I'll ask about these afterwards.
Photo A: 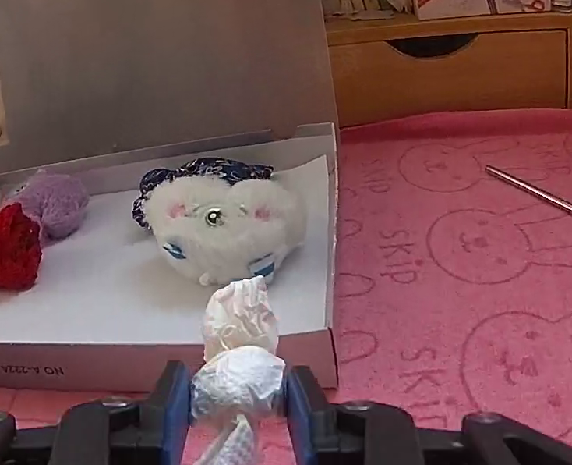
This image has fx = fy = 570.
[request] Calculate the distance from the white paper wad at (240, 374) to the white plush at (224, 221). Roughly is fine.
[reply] Roughly 18cm.
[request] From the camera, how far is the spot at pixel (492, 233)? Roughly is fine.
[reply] Roughly 33cm.
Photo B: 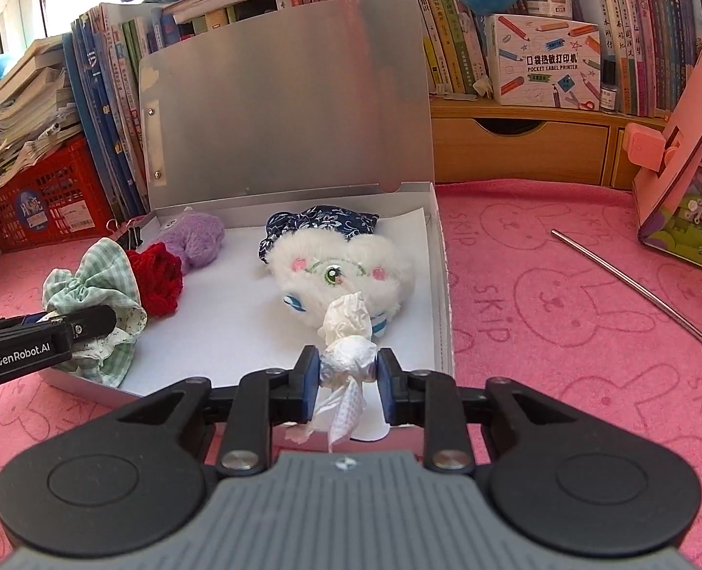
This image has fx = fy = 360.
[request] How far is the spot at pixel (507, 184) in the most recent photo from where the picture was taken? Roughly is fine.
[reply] Roughly 33cm.
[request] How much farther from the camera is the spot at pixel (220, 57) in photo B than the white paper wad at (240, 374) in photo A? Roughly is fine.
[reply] 16cm.
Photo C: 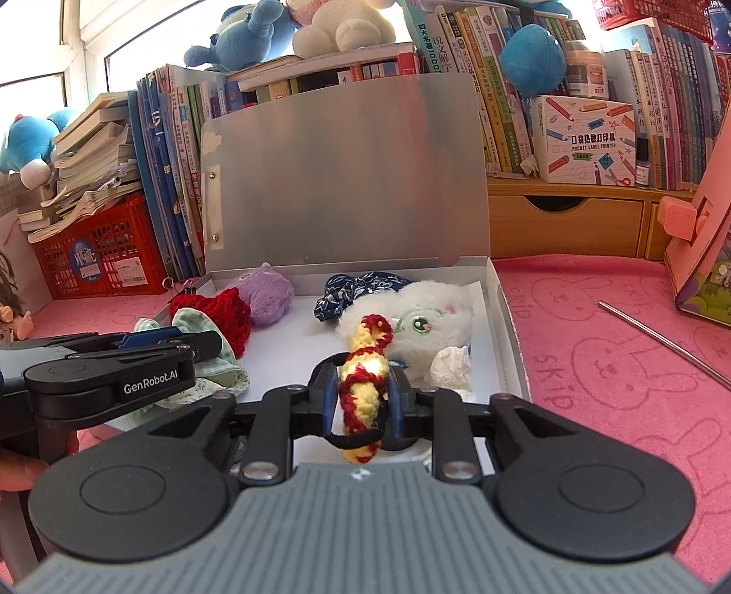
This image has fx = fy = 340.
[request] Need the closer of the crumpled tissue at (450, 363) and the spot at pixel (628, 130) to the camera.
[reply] The crumpled tissue at (450, 363).
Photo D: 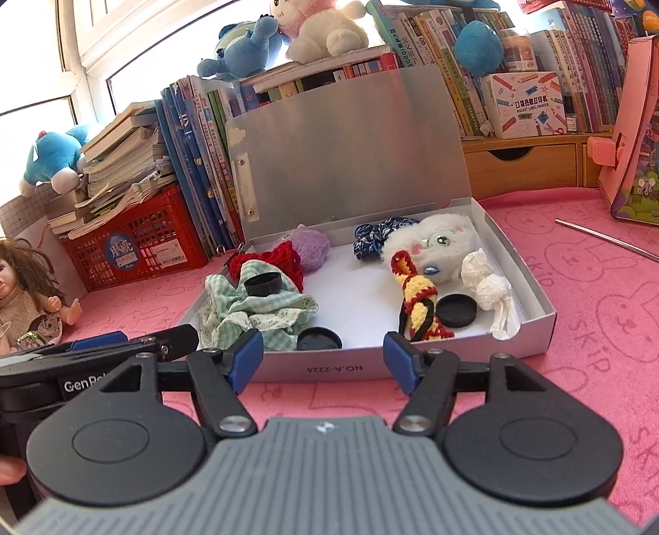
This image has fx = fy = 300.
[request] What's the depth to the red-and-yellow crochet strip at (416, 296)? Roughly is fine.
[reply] Roughly 22cm.
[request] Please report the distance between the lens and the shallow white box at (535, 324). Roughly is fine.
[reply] Roughly 15cm.
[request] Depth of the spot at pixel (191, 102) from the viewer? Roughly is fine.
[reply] Roughly 38cm.
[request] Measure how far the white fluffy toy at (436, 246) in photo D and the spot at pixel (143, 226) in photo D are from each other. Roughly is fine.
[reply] Roughly 46cm.
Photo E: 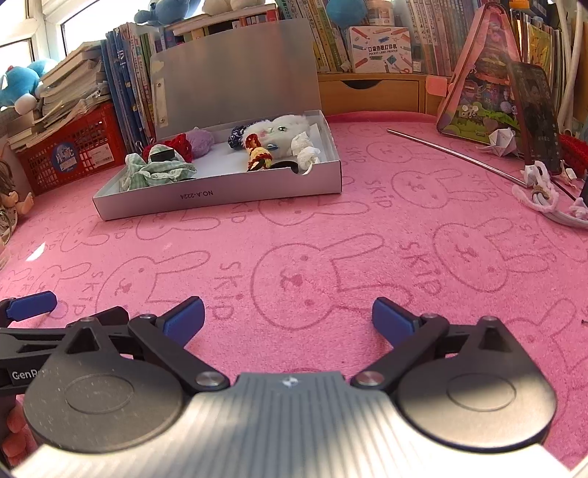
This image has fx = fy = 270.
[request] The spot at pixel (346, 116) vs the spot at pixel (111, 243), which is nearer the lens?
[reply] The spot at pixel (111, 243).
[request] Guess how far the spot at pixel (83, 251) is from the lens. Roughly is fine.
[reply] Roughly 25cm.
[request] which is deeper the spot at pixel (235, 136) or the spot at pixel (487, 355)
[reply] The spot at pixel (235, 136).
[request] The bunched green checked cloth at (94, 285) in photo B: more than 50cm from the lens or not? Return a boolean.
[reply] False
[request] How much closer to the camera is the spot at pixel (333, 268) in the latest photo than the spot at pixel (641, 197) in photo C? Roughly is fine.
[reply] 8cm.
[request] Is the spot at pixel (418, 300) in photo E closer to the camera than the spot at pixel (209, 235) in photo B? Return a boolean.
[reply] True
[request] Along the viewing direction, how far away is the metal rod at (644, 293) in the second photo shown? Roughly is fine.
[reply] Roughly 20cm.
